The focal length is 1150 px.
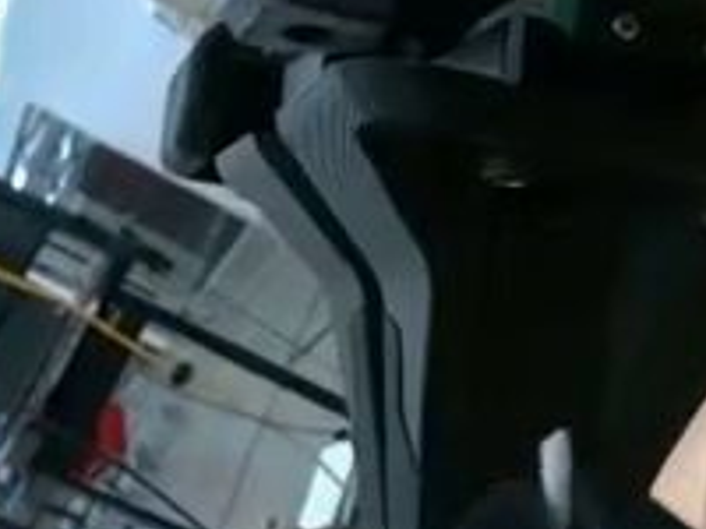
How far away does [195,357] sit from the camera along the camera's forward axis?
3.049 metres

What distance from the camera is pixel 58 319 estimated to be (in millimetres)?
2765

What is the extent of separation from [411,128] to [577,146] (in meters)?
0.016

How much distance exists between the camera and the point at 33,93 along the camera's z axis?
3.883 meters

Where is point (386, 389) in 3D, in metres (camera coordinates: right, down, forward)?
(0.004, 0.014, 0.129)

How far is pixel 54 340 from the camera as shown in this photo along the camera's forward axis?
9.036ft

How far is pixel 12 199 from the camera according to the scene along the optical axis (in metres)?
2.760

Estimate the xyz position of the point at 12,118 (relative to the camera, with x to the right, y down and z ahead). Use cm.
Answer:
(-109.5, -47.0, 387.8)

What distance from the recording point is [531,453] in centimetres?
12.8

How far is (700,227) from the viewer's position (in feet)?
0.410

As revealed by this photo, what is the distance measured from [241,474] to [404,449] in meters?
3.383

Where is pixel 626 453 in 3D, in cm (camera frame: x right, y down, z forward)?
(3.2, 2.2, 12.8)

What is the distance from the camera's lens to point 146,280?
2.907 meters

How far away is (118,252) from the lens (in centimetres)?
280.9

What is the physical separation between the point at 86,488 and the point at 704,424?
263.0cm
